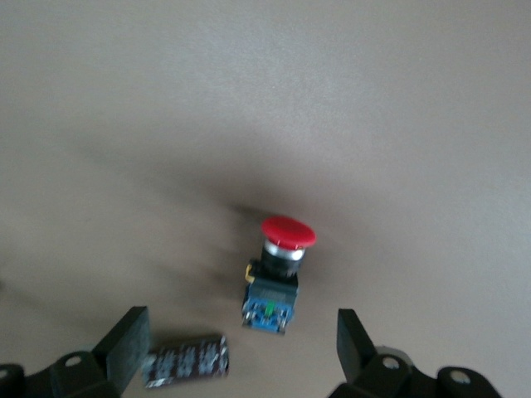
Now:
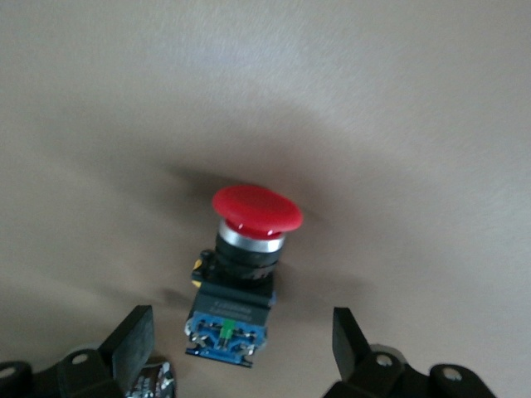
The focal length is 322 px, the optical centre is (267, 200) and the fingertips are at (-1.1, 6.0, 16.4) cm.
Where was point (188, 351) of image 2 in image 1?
[244, 324]
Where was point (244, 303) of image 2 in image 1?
[280, 291]
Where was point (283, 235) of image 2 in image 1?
[304, 249]
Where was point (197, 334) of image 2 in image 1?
[250, 312]
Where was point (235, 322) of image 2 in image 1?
[275, 304]
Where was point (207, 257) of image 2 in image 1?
[255, 263]
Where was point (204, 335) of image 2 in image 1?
[254, 313]
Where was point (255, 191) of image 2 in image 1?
[287, 220]
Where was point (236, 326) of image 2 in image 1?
[275, 306]
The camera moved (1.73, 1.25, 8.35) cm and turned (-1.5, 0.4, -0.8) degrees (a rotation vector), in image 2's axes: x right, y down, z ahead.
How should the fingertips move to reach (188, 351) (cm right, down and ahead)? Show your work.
Match in image 1: (244, 324)
Lens distortion: small
Corrected for the turn = (244, 324) rotated by (1.5, -0.4, 0.8) degrees = (240, 314)
Disparity in x = 240 - 188 = 52 px
Pixels from centre = 240 - 267 = -27 px
Depth = (focal length * move right - pixels from centre * move ahead) / disparity = (322 * 1.73 - (-27) * 8.35) / 52 = (557.06 - (-225.45)) / 52 = 782.51 / 52 = 15.0 cm
Right of the camera = (x - centre x) * depth / focal length = (188 - 267) * 15.0 / 322 = -3.7 cm
Down from the camera = (y - centre y) * depth / focal length = (351 - 200) * 15.0 / 322 = 7.0 cm
Offset = (right, down, depth) - fingertips = (-3.7, 7.0, 15.0) - (-1.1, 6.0, 16.4) = (-2.6, 1.0, -1.4) cm
Between the fingers? maybe
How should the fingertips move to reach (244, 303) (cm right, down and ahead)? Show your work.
Match in image 1: (280, 291)
Lens distortion: small
Corrected for the turn = (280, 291) rotated by (1.5, -0.4, 0.8) degrees = (276, 282)
Disparity in x = 276 - 244 = 32 px
Pixels from centre = 276 - 267 = 9 px
Depth = (focal length * move right - pixels from centre * move ahead) / disparity = (322 * 1.73 - 9 * 8.35) / 32 = (557.06 - 75.15) / 32 = 481.91 / 32 = 15.1 cm
Right of the camera = (x - centre x) * depth / focal length = (244 - 267) * 15.1 / 322 = -1.1 cm
Down from the camera = (y - centre y) * depth / focal length = (303 - 200) * 15.1 / 322 = 4.8 cm
Offset = (right, down, depth) - fingertips = (-1.1, 4.8, 15.1) - (-1.1, 6.0, 16.4) = (0.0, -1.2, -1.3) cm
Between the fingers? maybe
